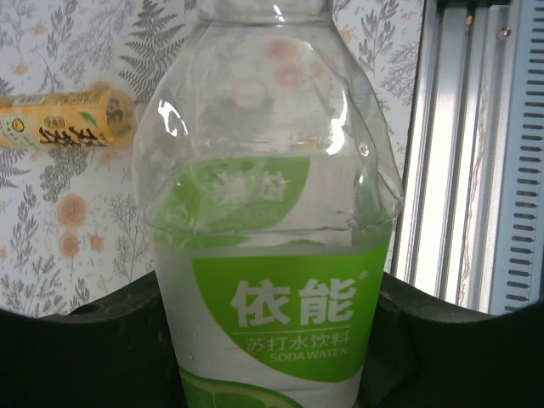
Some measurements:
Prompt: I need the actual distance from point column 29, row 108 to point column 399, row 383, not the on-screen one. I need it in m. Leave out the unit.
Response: 0.433

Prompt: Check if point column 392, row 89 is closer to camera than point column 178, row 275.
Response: No

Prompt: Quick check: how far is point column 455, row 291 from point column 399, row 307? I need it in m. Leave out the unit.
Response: 0.296

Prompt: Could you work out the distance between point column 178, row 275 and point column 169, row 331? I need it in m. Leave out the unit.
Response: 0.022

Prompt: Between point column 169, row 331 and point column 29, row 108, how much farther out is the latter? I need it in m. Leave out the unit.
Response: 0.275

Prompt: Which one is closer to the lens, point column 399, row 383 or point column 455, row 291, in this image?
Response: point column 399, row 383

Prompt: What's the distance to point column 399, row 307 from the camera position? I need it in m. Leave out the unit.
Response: 0.076

